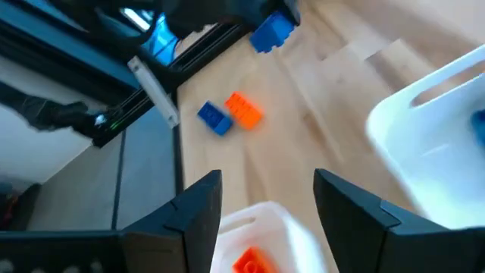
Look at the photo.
<question>Width of the blue block at (217,120) please.
1: 14 millimetres
2: 30 millimetres</question>
<answer>2</answer>
<question>Camera-to-blue block at (217,120) range?
1: 382 millimetres
2: 161 millimetres
3: 588 millimetres
4: 248 millimetres</question>
<answer>1</answer>
